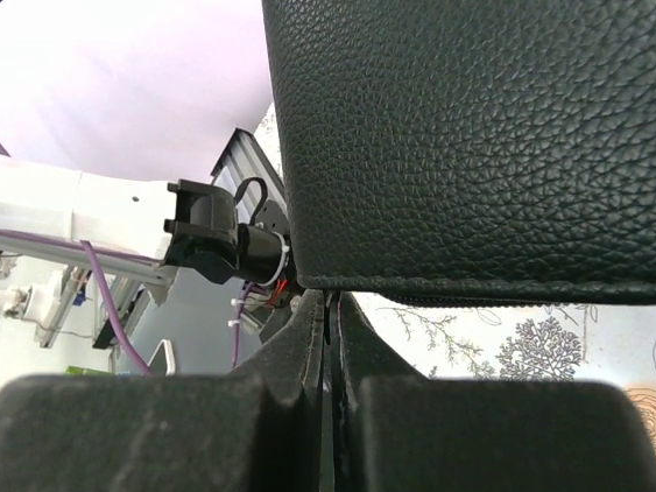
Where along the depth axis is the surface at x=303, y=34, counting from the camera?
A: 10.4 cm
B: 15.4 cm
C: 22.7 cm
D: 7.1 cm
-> A
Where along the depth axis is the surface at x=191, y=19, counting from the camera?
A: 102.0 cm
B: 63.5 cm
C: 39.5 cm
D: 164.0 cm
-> B
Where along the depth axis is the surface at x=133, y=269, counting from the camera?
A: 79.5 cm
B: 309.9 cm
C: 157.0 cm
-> A
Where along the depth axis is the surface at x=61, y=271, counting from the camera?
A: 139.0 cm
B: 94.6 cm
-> A
